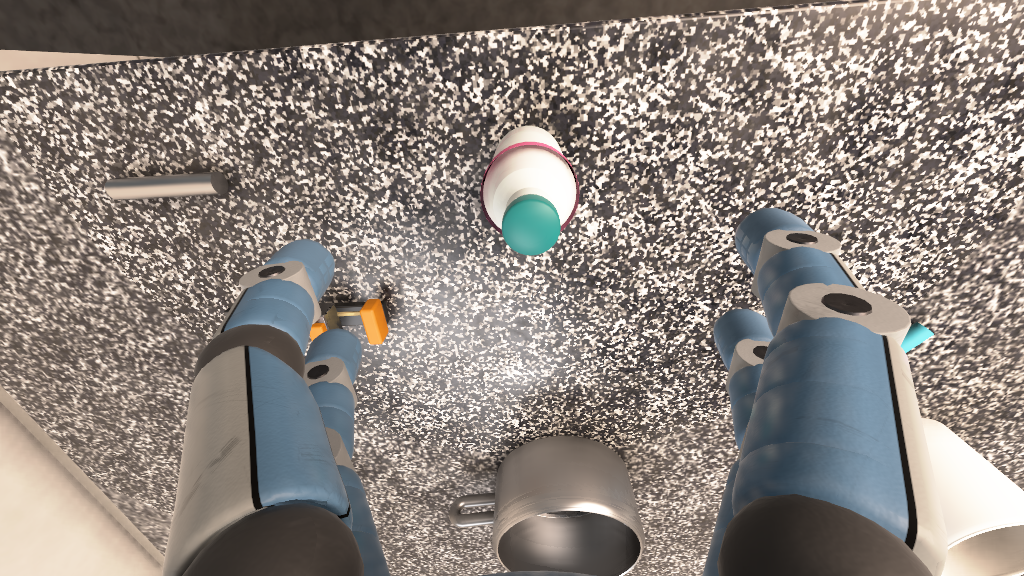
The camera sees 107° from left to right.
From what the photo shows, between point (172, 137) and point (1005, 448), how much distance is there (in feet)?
3.373

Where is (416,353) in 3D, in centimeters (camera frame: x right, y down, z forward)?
(-11.3, 7.8, 45.4)

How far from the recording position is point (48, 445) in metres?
0.571

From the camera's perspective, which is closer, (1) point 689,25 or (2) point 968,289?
(1) point 689,25

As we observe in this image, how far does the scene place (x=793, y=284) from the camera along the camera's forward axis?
0.267 feet

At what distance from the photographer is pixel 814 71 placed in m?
0.303

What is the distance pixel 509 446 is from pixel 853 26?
54.7 centimetres

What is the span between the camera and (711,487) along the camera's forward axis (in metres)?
0.561

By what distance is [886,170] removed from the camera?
0.338 meters

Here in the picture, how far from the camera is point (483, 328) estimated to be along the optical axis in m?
0.433

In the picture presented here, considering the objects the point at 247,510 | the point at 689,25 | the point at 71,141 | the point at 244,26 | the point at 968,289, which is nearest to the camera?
the point at 247,510

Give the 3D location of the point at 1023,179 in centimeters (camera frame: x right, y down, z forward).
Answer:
(45.3, -9.6, 33.9)

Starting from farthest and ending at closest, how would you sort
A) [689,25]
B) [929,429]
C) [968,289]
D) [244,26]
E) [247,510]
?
[244,26], [929,429], [968,289], [689,25], [247,510]

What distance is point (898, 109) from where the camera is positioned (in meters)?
0.315

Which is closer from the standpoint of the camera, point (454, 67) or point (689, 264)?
point (454, 67)

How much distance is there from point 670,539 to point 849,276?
71.5 cm

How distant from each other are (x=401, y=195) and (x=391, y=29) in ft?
2.970

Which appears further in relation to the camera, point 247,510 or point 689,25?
point 689,25

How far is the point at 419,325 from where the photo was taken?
43.4cm

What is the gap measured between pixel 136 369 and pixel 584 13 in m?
1.154

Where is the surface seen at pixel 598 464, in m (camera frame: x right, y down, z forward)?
(0.109, 0.222, 0.480)

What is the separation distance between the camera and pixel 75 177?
36.1cm

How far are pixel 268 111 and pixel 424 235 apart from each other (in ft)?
0.544
